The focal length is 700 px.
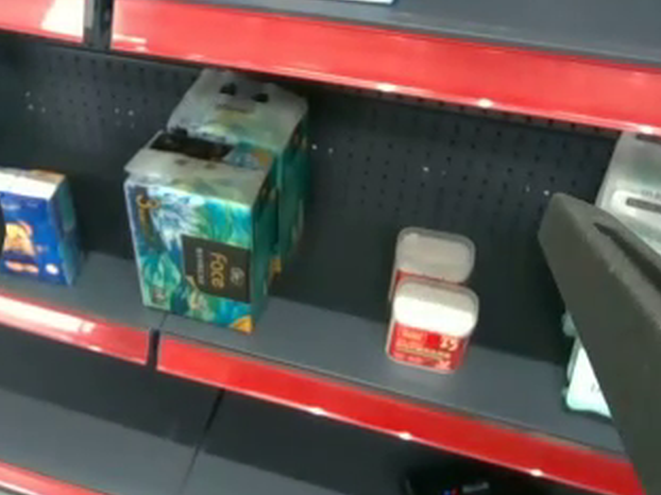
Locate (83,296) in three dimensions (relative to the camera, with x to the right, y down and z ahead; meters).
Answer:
(-0.281, 0.057, 0.760)

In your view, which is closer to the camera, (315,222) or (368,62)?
(368,62)

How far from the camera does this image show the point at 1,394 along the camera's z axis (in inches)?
39.87

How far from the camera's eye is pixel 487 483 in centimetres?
101.8

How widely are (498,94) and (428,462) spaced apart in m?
0.71

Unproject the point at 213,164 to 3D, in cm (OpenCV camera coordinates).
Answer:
(-11.5, -8.0, 67.0)

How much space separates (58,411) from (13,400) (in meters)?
0.07

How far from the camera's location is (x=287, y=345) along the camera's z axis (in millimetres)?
748

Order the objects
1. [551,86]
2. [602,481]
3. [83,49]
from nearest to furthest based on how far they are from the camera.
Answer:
1. [551,86]
2. [602,481]
3. [83,49]

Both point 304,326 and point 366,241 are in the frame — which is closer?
point 304,326

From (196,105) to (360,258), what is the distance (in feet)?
0.90

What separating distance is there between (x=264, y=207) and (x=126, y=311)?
20.9 cm

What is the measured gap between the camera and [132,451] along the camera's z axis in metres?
0.99

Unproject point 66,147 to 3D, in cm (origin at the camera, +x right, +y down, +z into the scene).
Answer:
(-37.2, -14.1, 94.0)

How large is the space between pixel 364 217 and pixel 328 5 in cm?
43.6

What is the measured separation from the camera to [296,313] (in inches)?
30.86

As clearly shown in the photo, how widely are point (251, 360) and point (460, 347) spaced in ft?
0.70

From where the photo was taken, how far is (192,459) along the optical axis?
99.6 cm

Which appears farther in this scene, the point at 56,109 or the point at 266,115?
the point at 56,109

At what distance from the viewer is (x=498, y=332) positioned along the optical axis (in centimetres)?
80.5

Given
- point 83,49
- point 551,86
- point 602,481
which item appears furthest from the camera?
point 83,49

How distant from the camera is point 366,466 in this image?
1.04 metres

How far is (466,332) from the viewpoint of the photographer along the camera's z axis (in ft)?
2.34
